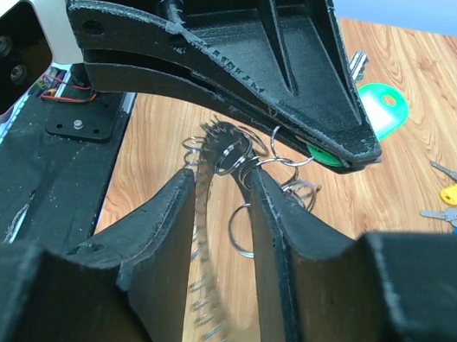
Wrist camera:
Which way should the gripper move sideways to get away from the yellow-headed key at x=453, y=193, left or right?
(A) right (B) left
B
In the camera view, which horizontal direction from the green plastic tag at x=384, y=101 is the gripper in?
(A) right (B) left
B
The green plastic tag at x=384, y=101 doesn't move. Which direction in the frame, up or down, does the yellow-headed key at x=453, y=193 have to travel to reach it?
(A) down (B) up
B
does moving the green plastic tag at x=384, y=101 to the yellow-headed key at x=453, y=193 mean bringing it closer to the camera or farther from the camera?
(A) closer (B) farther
B
